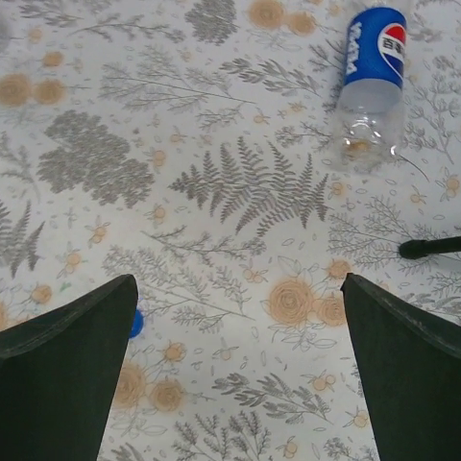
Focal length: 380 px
<question>How much reach is still needed along the approach axis to get level with the deep blue wrap label?</question>
<answer>282 millimetres</answer>
<question>What's the lateral misalignment of the deep blue wrap label relative to the jaws?</question>
<answer>122 millimetres right</answer>
<question>left or right for the Pepsi bottle at (370, 110)</question>
<answer>Right</answer>
<question>What's the distance from my viewpoint to the Pepsi bottle at (370, 110)?</question>
<answer>380 millimetres</answer>
